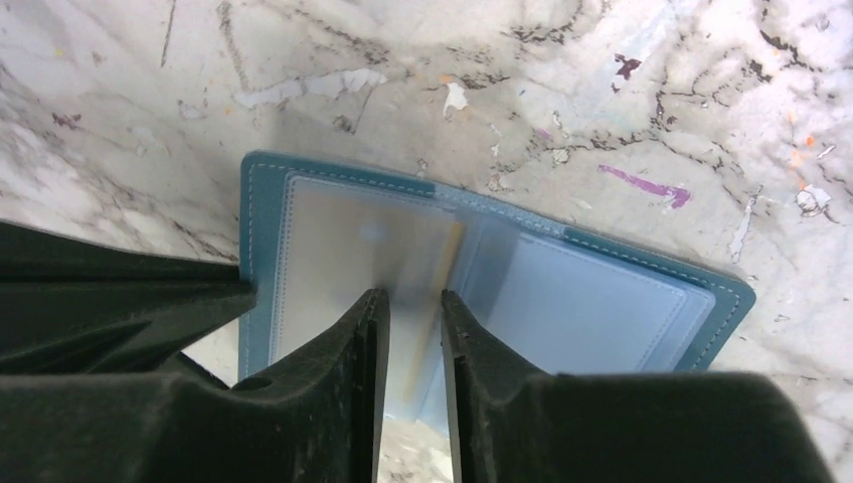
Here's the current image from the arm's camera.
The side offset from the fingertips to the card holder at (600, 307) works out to 6.0 cm right.
